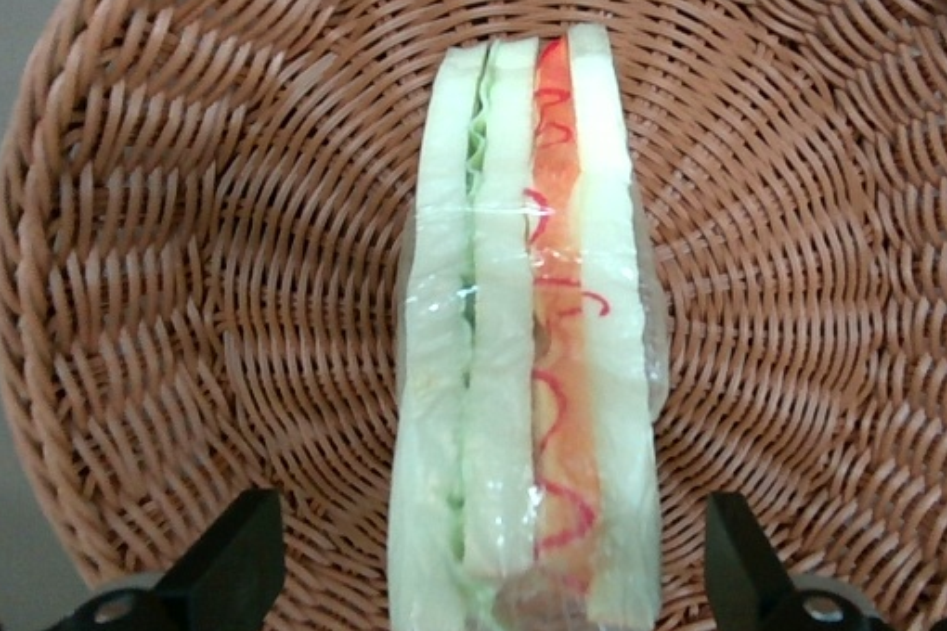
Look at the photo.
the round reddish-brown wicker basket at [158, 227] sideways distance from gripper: Left: 4.1 in.
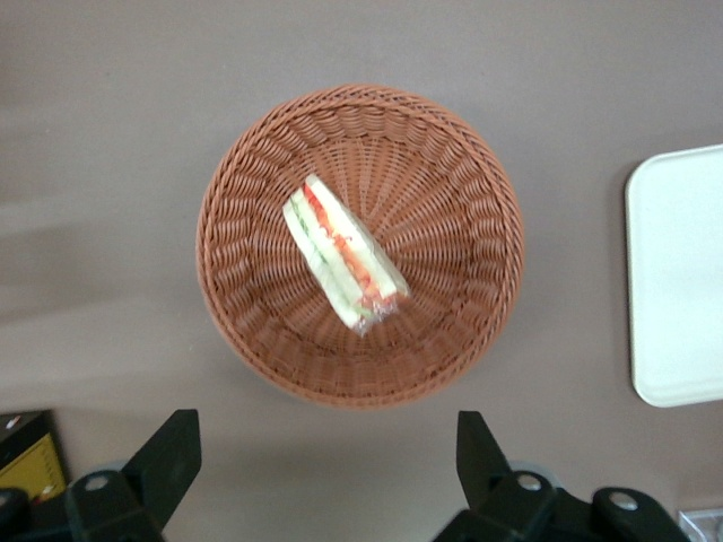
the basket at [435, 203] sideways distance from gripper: Right: 3.2 in.
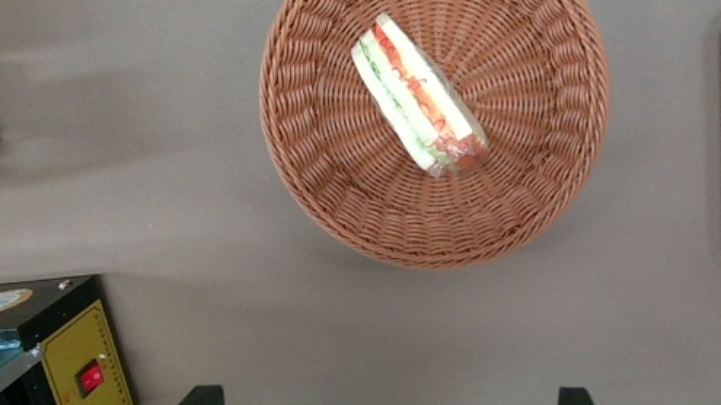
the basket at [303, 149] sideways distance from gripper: Left: 4.2 in.
